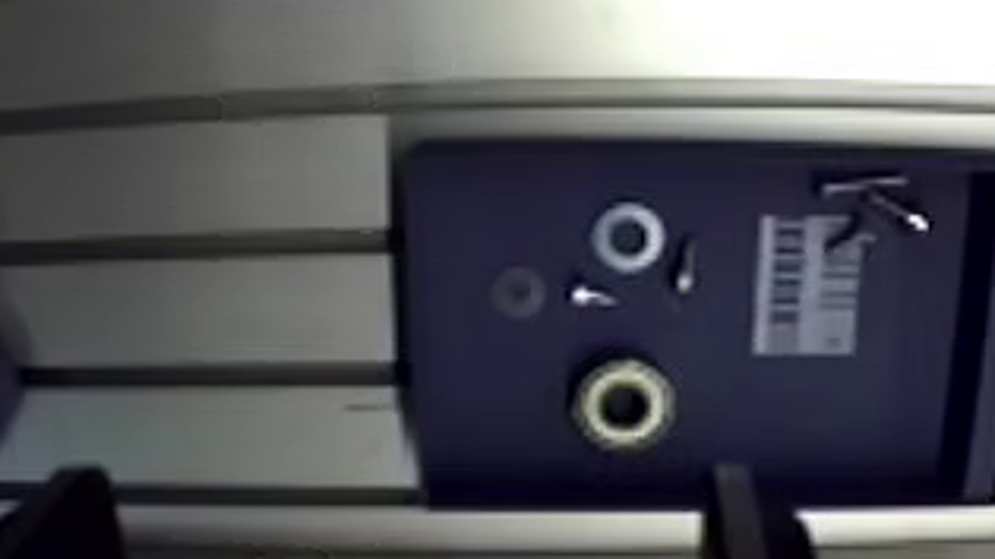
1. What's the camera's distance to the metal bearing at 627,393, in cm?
43 centimetres
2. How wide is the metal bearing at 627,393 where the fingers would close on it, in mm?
35 millimetres
